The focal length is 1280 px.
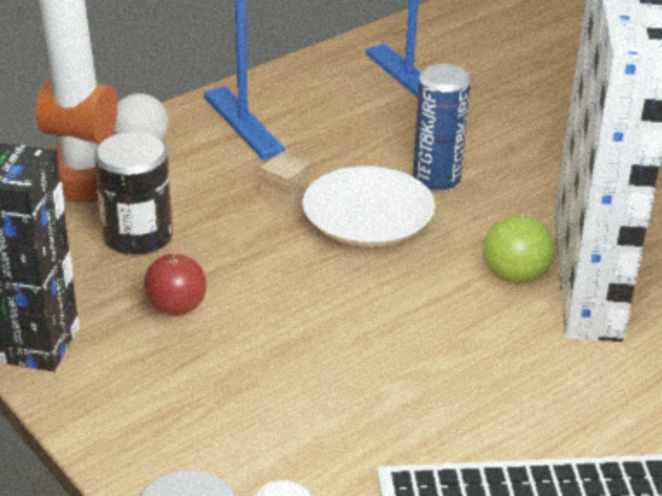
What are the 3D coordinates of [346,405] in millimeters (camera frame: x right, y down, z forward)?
(13, 140, 1145)

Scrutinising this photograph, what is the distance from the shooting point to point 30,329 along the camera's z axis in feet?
3.739

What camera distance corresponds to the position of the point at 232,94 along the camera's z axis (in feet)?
5.100

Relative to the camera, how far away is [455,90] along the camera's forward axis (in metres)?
1.335

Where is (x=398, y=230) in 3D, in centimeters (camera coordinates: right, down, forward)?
(7.0, -1.8, 134.9)

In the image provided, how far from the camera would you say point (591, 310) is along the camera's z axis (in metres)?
1.201

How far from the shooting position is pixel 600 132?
1.088 metres

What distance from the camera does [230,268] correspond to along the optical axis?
4.259 ft

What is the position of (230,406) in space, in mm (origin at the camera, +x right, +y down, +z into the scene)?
(-90, 142, 1139)

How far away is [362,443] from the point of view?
1.108m

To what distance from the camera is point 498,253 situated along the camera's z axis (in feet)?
4.118

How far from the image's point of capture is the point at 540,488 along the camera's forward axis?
41.37 inches
